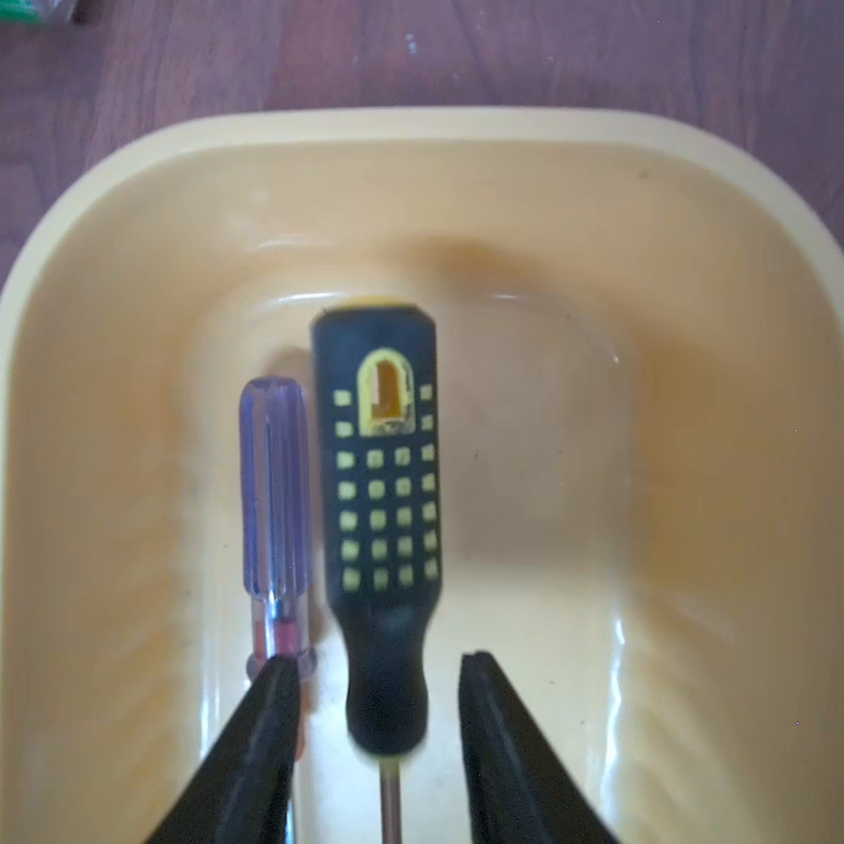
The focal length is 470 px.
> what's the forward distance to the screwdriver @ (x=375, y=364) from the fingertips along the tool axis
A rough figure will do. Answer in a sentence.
In the gripper's forward direction, the gap from the tips to the screwdriver @ (x=375, y=364) measures 1 in.
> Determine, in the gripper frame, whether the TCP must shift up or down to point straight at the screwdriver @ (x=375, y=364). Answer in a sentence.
In the gripper's own frame, pointing straight at the screwdriver @ (x=375, y=364) requires the gripper to move up.
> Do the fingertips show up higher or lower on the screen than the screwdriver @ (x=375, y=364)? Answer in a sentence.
In the photo, the fingertips appear lower than the screwdriver @ (x=375, y=364).
